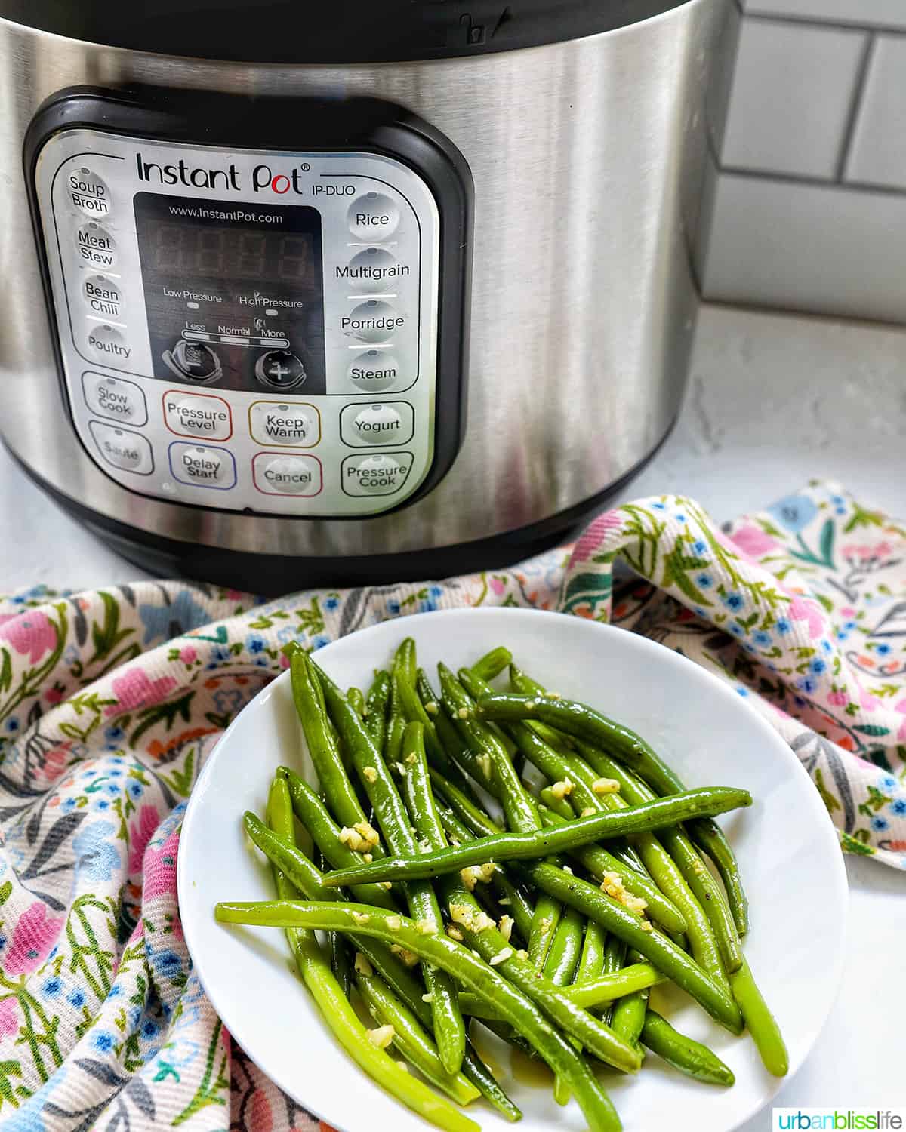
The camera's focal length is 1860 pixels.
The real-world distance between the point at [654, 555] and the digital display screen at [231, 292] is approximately 19 cm.
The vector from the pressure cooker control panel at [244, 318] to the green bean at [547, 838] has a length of 19 cm.
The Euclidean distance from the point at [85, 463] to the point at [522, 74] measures 22 cm.
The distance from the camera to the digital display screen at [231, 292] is 59 cm.
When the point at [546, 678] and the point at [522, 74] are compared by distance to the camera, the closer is the point at [522, 74].
